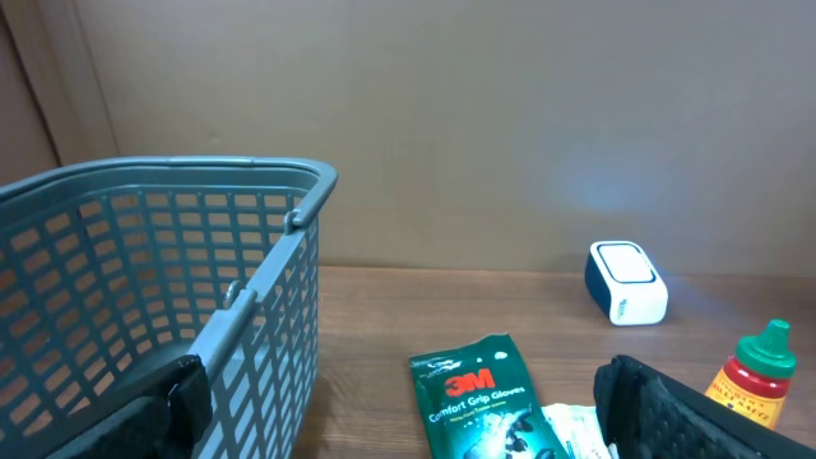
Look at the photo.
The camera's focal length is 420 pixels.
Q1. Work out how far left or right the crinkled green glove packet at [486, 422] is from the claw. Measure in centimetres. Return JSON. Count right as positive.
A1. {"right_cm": 8.2}

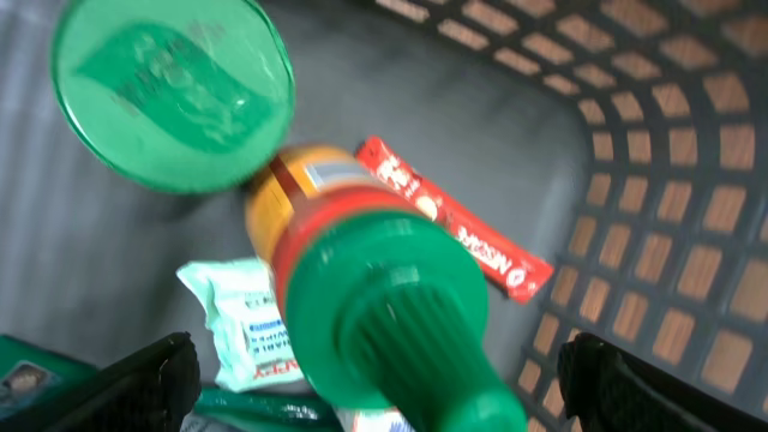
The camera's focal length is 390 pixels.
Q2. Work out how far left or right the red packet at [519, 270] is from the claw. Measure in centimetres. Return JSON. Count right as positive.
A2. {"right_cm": 8.9}

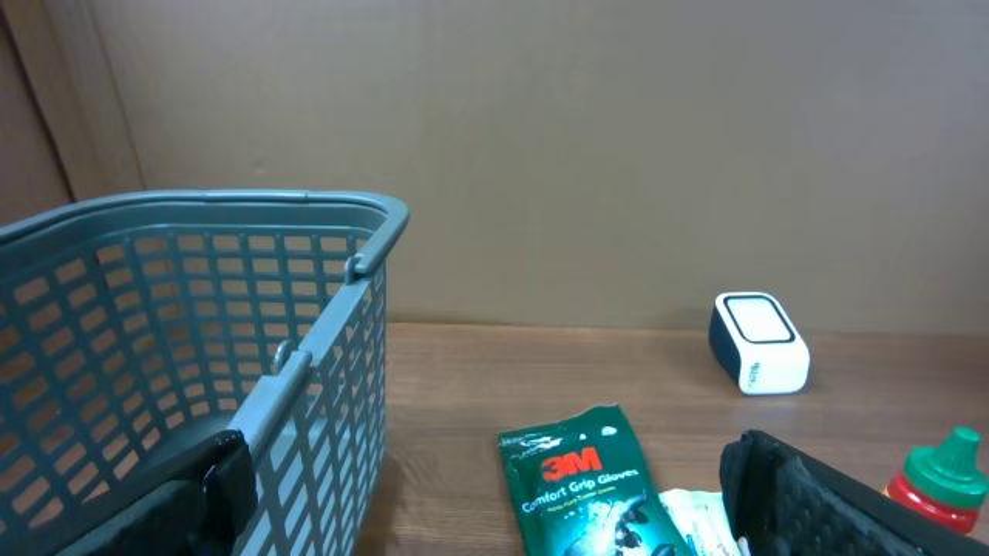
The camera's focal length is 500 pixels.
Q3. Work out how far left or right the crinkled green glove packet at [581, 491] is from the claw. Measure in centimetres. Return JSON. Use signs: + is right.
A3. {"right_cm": 7.8}

